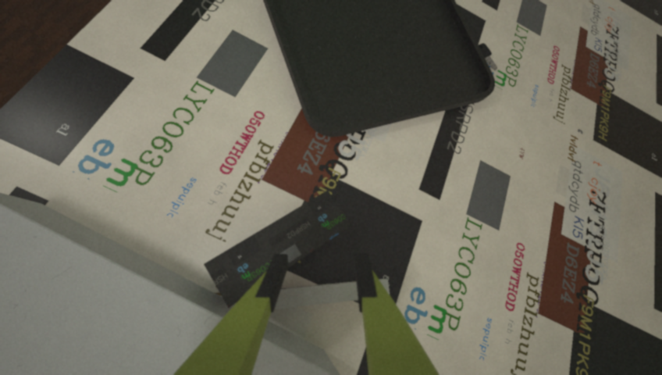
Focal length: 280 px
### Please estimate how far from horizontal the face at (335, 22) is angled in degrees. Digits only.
0

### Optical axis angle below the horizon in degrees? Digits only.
70

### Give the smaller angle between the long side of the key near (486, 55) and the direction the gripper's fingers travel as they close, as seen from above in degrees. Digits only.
60

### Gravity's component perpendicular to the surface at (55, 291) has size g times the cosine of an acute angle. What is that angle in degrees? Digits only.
0

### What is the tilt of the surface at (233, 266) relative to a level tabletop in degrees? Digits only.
0

